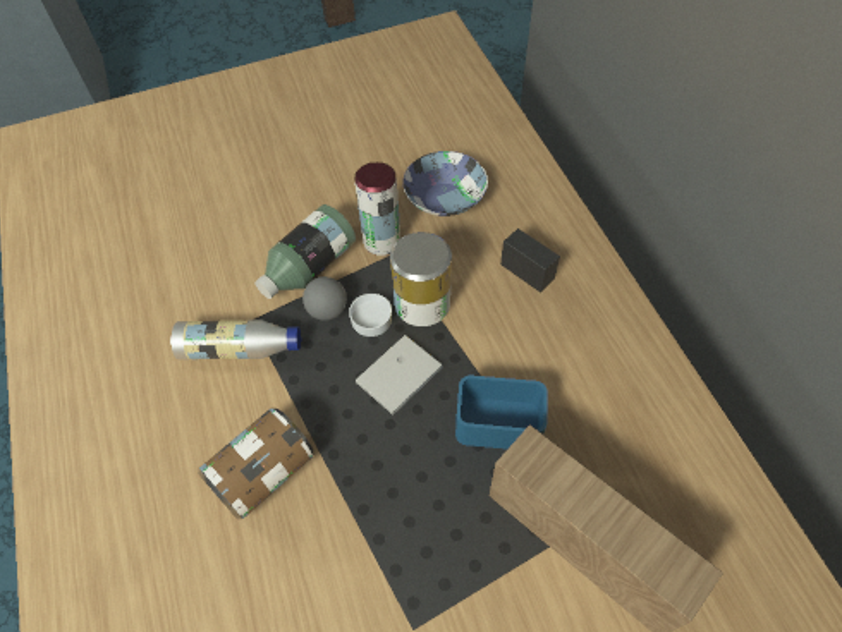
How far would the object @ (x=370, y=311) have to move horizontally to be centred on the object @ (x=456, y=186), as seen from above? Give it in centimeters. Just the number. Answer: 23.0
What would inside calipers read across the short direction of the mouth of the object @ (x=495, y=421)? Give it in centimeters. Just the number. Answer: 5.6
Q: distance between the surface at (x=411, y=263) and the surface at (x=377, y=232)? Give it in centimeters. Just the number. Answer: 12.1
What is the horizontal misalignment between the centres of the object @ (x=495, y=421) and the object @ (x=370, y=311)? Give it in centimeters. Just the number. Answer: 21.8
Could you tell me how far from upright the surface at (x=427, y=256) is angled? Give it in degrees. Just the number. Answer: 90
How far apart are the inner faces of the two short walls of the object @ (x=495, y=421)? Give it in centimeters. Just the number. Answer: 9.2
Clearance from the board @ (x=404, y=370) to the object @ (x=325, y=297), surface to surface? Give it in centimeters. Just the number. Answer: 8.0
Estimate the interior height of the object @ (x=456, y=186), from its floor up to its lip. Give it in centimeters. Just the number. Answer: 3.5
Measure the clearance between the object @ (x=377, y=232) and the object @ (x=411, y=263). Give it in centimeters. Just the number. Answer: 5.8
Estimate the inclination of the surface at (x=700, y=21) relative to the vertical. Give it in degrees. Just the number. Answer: 0
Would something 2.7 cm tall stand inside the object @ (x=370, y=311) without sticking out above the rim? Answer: no
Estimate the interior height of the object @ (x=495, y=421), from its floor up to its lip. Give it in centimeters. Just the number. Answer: 5.0
